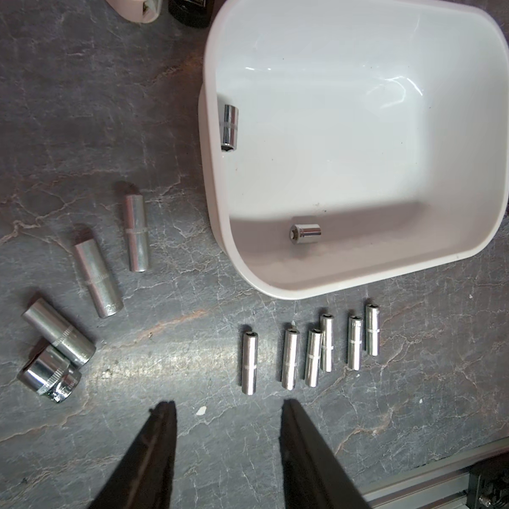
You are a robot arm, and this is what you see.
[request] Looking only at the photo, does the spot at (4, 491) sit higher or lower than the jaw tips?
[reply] The spot at (4, 491) is lower in the photo.
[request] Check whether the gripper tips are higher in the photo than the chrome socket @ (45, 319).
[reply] No.
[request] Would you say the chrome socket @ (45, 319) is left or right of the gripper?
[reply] Left for the chrome socket @ (45, 319).
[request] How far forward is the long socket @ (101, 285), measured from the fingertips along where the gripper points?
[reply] About 9.3 cm, forward only.
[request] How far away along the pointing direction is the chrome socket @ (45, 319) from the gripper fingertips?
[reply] The chrome socket @ (45, 319) is 7.8 cm ahead.
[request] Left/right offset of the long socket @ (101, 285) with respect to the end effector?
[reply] For the long socket @ (101, 285): 8.1 cm left.
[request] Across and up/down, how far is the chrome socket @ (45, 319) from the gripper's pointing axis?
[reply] Move the gripper 11.3 cm left and 2.6 cm down.
